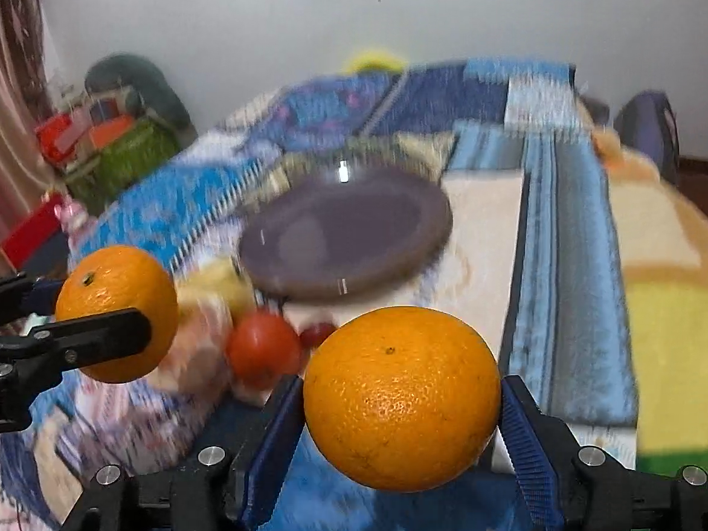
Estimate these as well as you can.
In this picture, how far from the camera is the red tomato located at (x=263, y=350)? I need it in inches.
8.6in.
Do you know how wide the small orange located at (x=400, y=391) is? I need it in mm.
58mm.
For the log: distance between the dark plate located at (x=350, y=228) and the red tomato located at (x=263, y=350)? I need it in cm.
16.7cm.
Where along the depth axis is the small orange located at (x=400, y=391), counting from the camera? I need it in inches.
3.8in.
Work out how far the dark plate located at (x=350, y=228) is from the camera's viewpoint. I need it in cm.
34.9cm.
